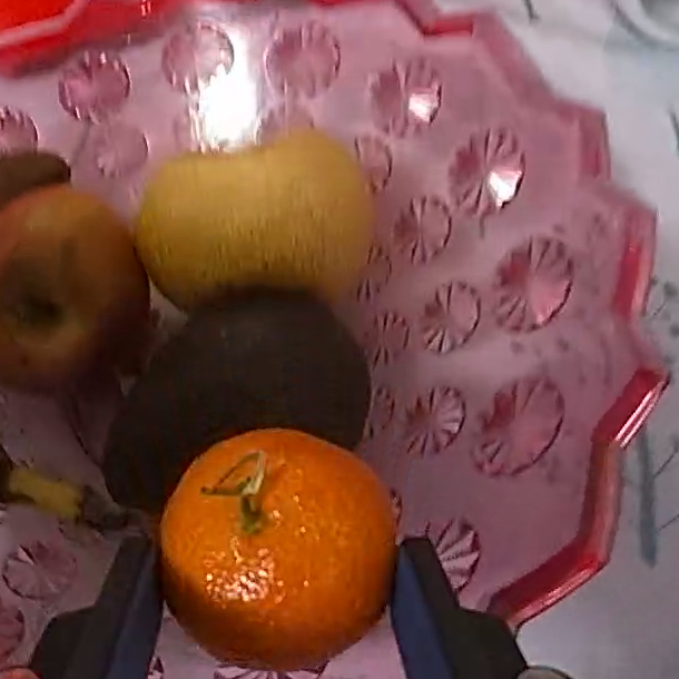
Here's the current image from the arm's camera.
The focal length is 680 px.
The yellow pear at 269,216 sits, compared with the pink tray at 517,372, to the left in the photo.
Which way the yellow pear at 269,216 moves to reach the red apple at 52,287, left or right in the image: left.
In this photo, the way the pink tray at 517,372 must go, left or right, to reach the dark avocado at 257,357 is left.
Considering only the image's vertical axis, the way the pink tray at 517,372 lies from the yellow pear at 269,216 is down.
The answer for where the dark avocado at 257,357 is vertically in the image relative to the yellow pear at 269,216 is down.
